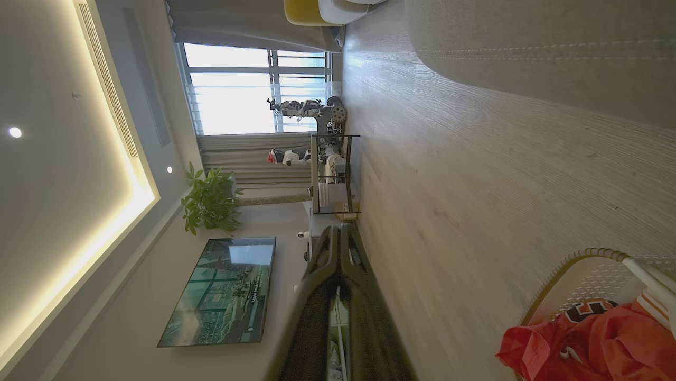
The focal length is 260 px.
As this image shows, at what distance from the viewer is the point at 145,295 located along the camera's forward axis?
2366 millimetres

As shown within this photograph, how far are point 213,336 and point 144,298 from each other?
0.90 meters

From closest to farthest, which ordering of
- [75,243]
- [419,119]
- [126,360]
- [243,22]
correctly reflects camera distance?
[419,119]
[126,360]
[75,243]
[243,22]

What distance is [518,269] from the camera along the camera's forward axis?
0.60 meters

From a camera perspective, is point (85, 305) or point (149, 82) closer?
point (85, 305)

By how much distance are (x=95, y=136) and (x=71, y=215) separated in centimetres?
78.0

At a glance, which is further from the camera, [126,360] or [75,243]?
[75,243]

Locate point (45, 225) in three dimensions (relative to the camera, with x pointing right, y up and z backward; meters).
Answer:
(-2.338, -0.286, -2.019)

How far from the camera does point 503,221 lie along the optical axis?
64.3cm

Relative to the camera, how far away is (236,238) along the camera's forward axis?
288.7 centimetres

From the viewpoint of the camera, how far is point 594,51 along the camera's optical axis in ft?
0.37

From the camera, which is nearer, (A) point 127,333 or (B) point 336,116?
(A) point 127,333

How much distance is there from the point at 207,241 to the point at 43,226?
1.32m

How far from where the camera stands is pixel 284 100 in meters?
3.57

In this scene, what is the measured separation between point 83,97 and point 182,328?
2277mm

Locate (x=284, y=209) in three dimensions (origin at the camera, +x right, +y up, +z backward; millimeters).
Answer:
(-659, -258, -3327)

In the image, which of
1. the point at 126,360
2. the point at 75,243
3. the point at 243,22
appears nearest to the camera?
the point at 126,360

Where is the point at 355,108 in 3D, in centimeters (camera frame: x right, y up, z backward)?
(18.1, 75.9, -247.5)

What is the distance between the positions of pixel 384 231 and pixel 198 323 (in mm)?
1658

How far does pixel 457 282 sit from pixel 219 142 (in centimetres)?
362.6

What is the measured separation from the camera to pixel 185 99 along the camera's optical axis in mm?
3358

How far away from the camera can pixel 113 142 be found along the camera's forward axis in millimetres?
2733

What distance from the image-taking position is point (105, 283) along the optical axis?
2358mm
